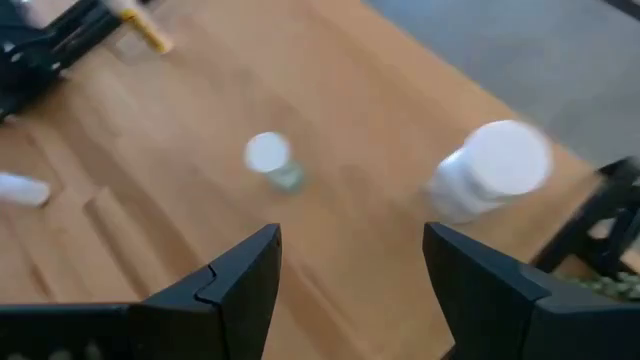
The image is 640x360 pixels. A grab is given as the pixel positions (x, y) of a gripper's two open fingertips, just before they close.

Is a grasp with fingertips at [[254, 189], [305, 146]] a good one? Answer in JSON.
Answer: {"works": true}

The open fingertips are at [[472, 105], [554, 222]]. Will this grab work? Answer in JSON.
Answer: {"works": true}

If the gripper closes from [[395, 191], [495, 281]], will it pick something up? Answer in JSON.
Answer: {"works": false, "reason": "misses"}

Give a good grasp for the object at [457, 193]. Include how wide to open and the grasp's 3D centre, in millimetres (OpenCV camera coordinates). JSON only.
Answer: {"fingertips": [[447, 137], [524, 217]], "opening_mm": 62, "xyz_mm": [91, -3, 187]}

